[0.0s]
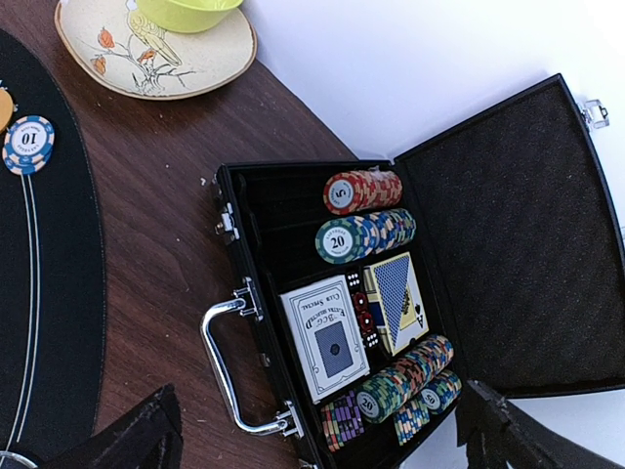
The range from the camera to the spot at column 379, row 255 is 31.9 cm.
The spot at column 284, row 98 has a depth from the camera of 34.0 cm.
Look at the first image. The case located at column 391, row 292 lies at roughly 30.9 cm from the camera.
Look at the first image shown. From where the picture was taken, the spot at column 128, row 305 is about 19.6 cm away.
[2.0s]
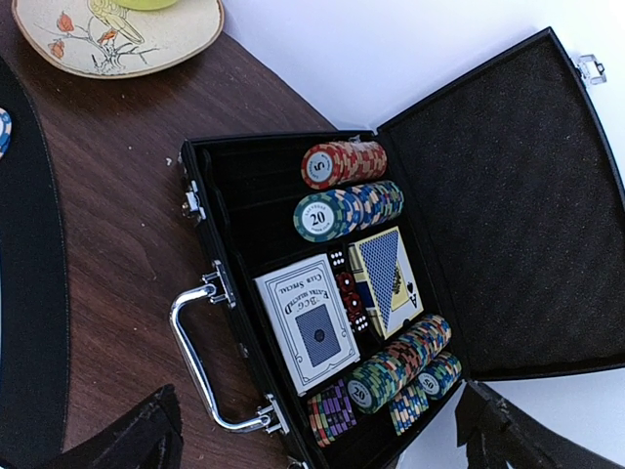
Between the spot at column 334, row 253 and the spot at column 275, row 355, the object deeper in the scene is the spot at column 334, row 253.
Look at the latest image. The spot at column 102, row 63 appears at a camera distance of 19.7 cm.
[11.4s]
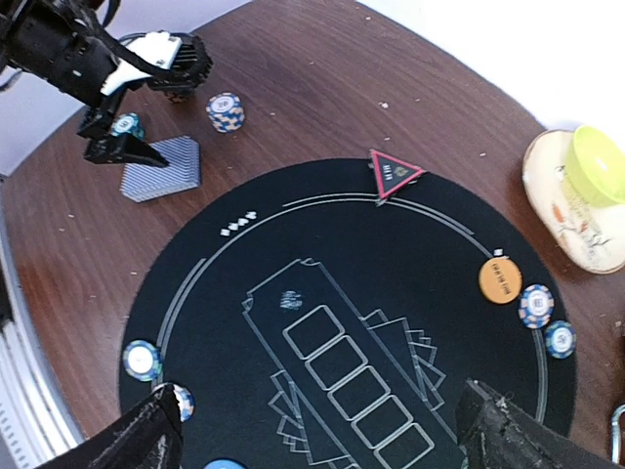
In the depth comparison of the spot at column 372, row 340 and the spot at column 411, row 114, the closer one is the spot at column 372, row 340.
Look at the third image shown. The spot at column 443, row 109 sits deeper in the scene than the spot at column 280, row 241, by 6.7 cm.
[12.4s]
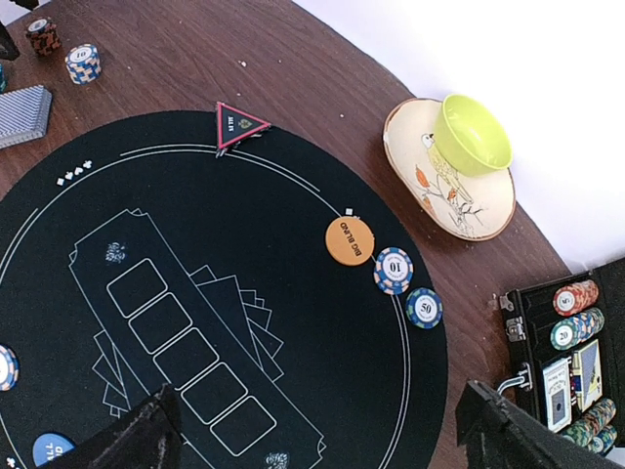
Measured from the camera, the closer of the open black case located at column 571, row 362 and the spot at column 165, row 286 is the spot at column 165, row 286.
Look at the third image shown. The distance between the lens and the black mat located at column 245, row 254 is 32.5 cm.
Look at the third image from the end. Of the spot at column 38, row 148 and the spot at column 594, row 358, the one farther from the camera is the spot at column 594, row 358.
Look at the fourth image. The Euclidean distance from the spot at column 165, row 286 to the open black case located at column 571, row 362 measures 49.5 cm.
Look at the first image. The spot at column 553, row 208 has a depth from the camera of 25.0 cm.
